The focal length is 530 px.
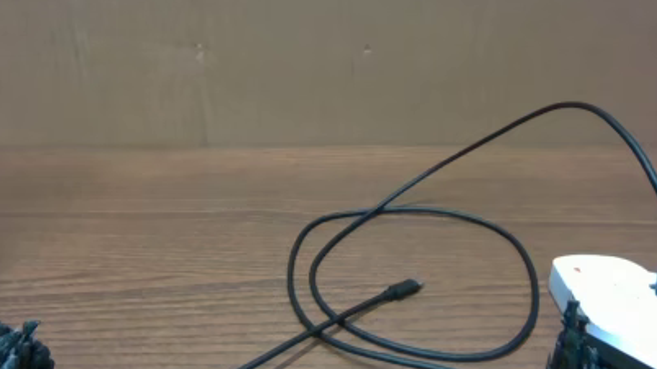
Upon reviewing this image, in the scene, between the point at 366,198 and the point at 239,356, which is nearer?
the point at 239,356

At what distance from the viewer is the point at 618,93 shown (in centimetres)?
59.7

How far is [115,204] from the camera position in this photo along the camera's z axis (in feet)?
1.703

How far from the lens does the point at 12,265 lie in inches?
17.04

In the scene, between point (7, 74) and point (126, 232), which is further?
point (7, 74)

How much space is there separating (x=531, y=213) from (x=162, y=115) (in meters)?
0.425

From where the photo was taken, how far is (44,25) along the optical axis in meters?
0.589

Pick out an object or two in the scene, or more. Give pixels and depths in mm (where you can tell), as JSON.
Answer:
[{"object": "small white oblong power strip", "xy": [618, 296], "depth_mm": 311}, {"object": "brown wooden table", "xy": [103, 221], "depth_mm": 494}, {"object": "long thin black cable", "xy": [429, 173]}, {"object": "brown cardboard wall", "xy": [265, 0], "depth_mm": 568}]

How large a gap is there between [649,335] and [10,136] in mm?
698

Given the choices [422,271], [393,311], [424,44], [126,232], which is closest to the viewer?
[393,311]

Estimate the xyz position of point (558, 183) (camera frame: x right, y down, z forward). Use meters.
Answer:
(0.226, -0.001, 0.539)

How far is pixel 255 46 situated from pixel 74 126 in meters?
0.258

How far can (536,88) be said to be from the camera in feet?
1.960

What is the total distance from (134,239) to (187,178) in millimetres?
117

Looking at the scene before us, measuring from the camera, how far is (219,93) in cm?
61.7

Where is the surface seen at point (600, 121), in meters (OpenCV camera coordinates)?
(0.304, -0.071, 0.611)

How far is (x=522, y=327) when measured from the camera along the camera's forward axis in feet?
1.185

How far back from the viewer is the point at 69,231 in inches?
18.92
